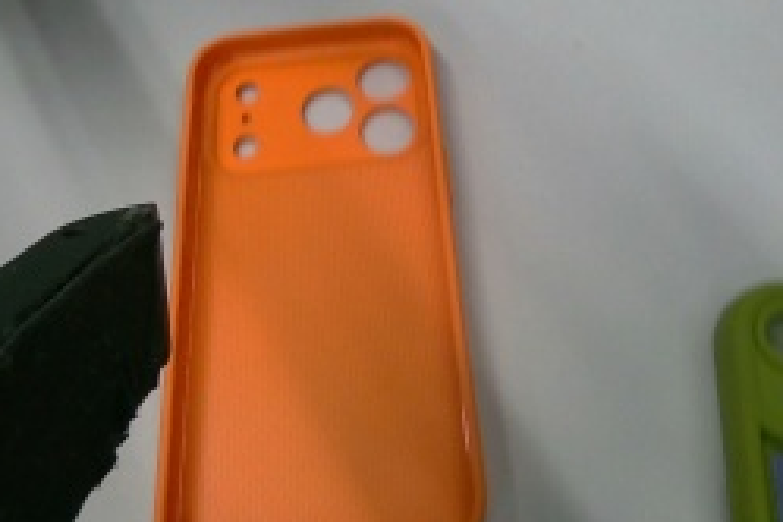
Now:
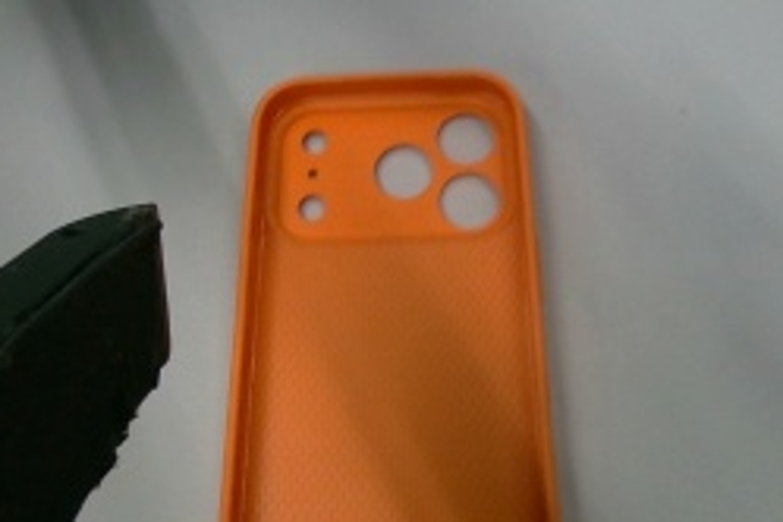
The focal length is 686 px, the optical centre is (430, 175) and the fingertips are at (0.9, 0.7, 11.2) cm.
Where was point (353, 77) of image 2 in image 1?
[278, 31]
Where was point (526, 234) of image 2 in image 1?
[436, 152]
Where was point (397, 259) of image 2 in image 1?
[323, 183]
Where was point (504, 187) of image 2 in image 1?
[417, 116]
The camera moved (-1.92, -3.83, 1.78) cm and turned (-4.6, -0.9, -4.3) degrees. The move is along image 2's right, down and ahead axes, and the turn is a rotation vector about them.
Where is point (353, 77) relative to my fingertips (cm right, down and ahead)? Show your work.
Match in image 1: (278, 31)
Lens distortion: small
Corrected for the turn = (278, 31) rotated by (4.6, 0.9, 4.3) degrees = (300, -38)
Disparity in y = -38 - 77 = -115 px
Pixels from centre = -38 - 175 = -213 px
Depth = (focal length · move down - pixels from centre · move ahead) / disparity = (686 · (-3.83) - (-213) · 1.78) / (-115) = (-2627.38 - (-379.14)) / (-115) = -2248.24 / (-115) = 19.5 cm
Right of the camera = (x - centre x) · depth / focal length = (353 - 430) · 19.5 / 686 = -2.2 cm
Down from the camera = (y - centre y) · depth / focal length = (77 - 175) · 19.5 / 686 = -2.8 cm
Offset = (right, down, depth) - fingertips = (-2.2, -2.8, 19.5) - (0.9, 0.7, 11.2) = (-3.1, -3.5, 8.3) cm
Between the fingers? no
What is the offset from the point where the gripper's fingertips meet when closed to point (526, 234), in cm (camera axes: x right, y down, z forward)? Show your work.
Match in image 1: (436, 152)
Lens distortion: small
Corrected for the turn = (436, 152) rotated by (4.6, 0.9, 4.3) degrees = (451, 98)
Disparity in y = 98 - 234 = -136 px
Pixels from centre = 98 - 175 = -77 px
Depth = (focal length · move down - pixels from centre · move ahead) / disparity = (686 · (-3.83) - (-77) · 1.78) / (-136) = (-2627.38 - (-137.06)) / (-136) = -2490.32 / (-136) = 18.3 cm
Right of the camera = (x - centre x) · depth / focal length = (526 - 430) · 18.3 / 686 = 2.6 cm
Down from the camera = (y - centre y) · depth / focal length = (234 - 175) · 18.3 / 686 = 1.6 cm
Offset = (right, down, depth) - fingertips = (2.6, 1.6, 18.3) - (0.9, 0.7, 11.2) = (1.7, 0.9, 7.1) cm
Between the fingers? no
